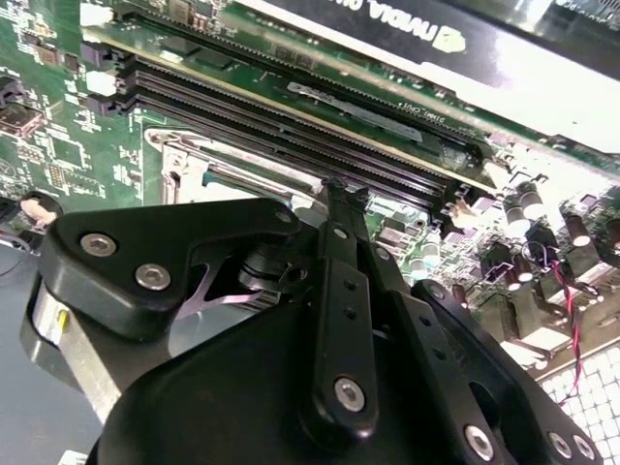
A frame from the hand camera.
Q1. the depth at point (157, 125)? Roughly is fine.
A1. approximately 17 cm

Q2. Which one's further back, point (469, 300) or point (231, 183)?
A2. point (469, 300)

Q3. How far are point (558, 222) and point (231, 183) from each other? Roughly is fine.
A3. approximately 14 cm

